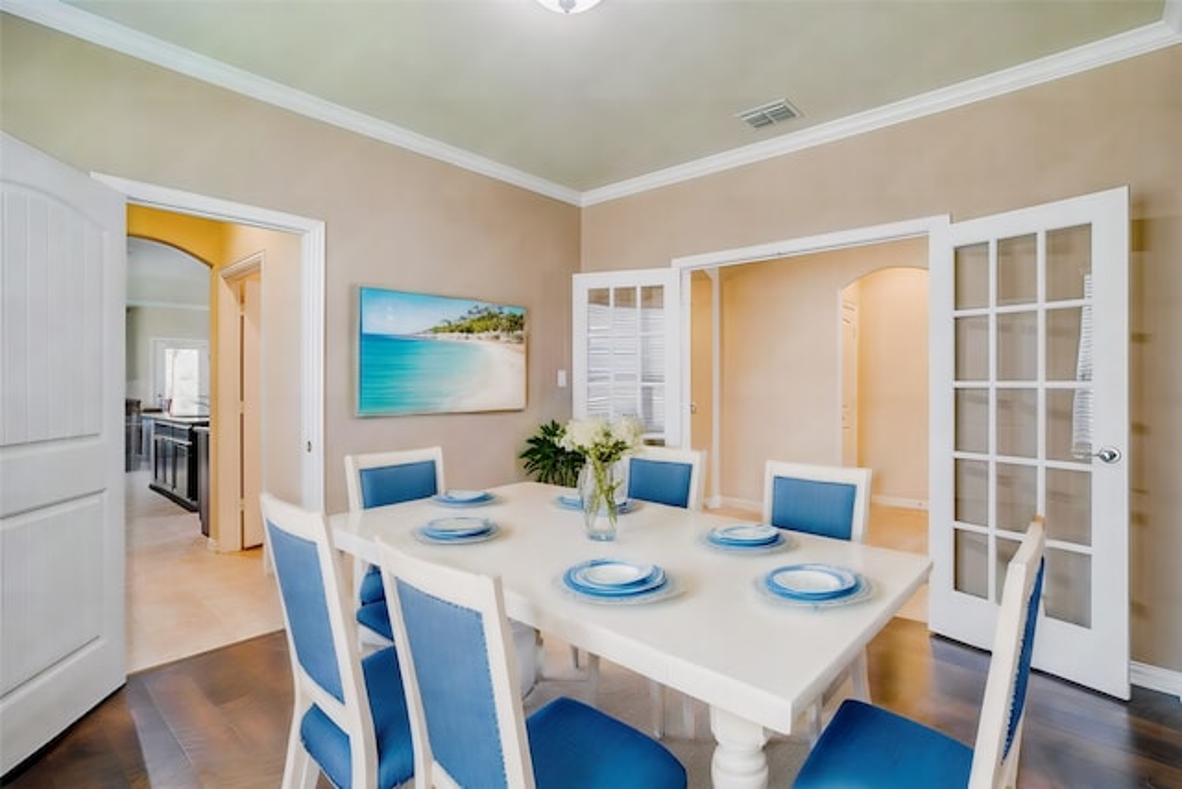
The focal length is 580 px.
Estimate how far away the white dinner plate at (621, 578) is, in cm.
140.2
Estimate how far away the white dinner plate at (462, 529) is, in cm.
185.4
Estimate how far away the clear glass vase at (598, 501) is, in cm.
182.4
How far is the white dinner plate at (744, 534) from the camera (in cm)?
177.9
